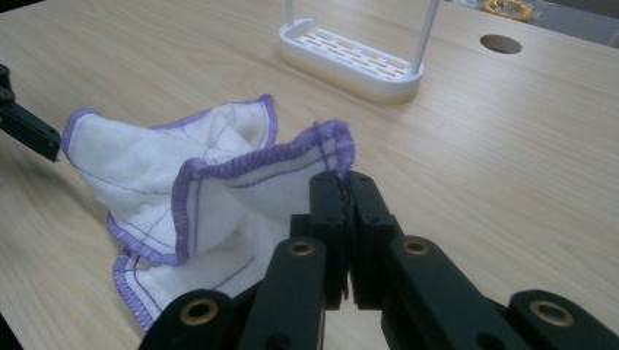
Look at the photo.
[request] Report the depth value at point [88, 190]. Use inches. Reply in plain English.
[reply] Along the camera's viewing axis, point [88, 190] is 9.5 inches out.
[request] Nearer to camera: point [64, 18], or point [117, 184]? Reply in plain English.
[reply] Of point [64, 18] and point [117, 184], the shallower in depth is point [117, 184].
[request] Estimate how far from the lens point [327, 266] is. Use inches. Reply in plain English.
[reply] From the lens, point [327, 266] is about 2.8 inches away.
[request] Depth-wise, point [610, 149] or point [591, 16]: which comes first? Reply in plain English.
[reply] Between point [610, 149] and point [591, 16], the one that comes first in depth is point [610, 149].
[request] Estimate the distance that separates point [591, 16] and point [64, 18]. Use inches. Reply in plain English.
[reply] Going straight from point [591, 16] to point [64, 18] covers 99.1 inches.
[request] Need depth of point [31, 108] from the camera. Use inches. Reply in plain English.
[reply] From the lens, point [31, 108] is about 12.0 inches away.
